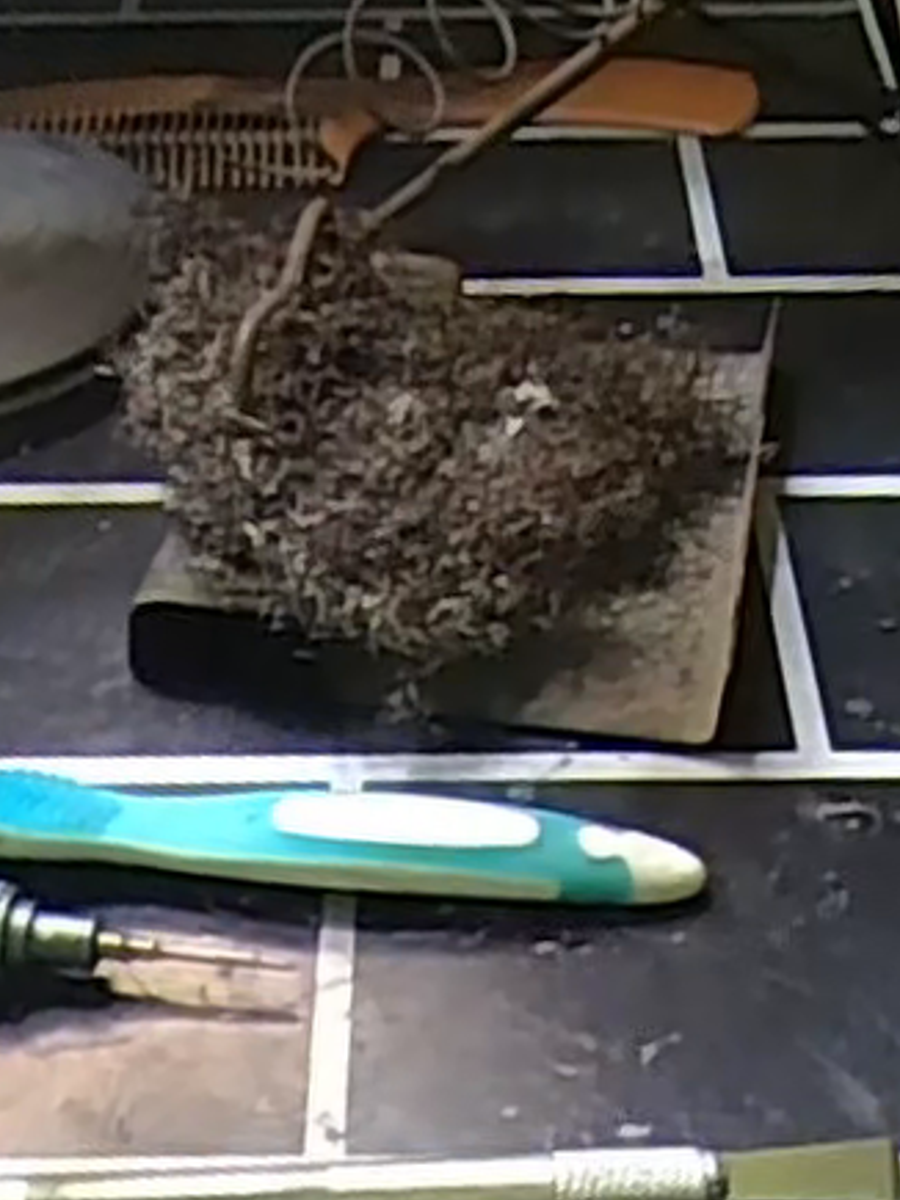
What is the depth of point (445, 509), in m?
0.290
